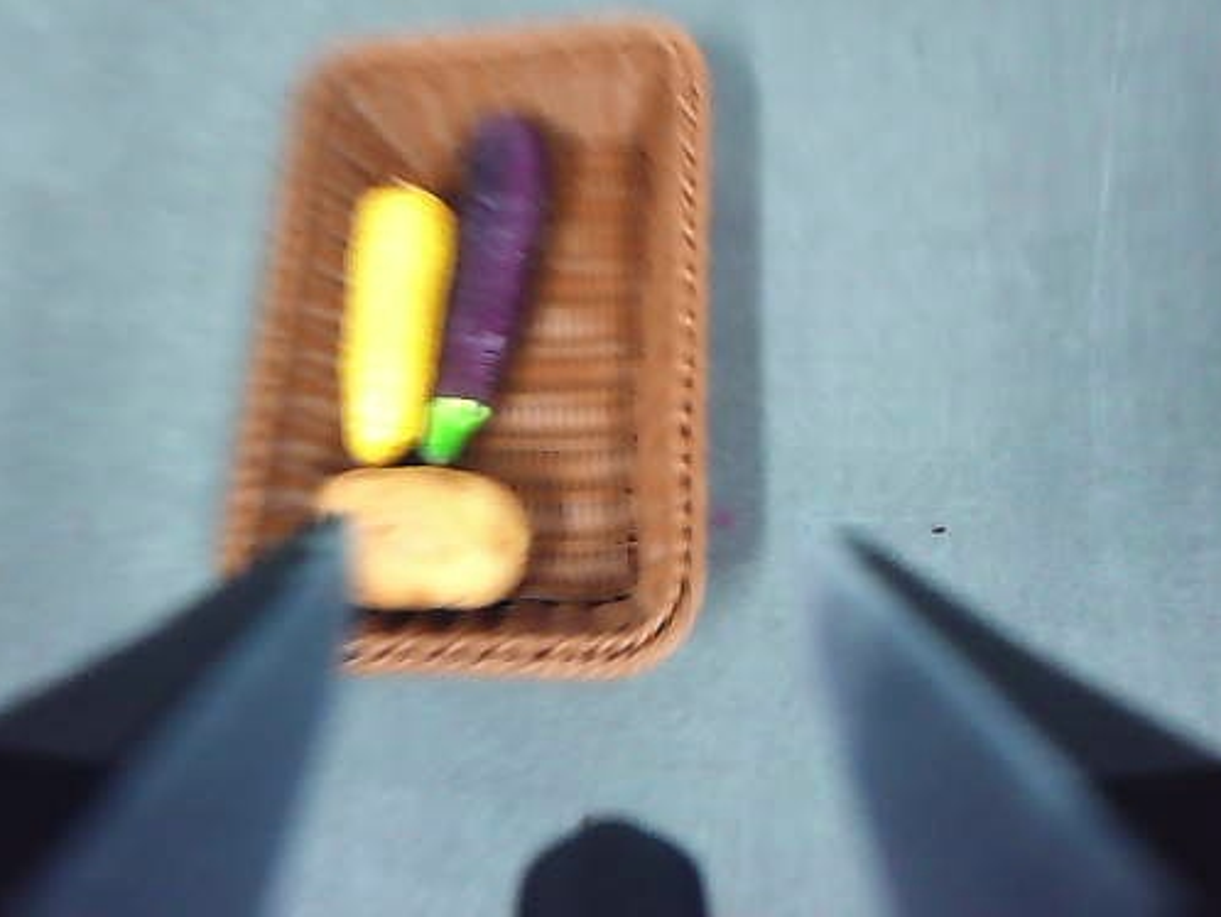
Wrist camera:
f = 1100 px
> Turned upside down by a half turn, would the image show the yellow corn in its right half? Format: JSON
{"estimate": "yes"}
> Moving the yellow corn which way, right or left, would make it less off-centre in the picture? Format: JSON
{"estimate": "right"}
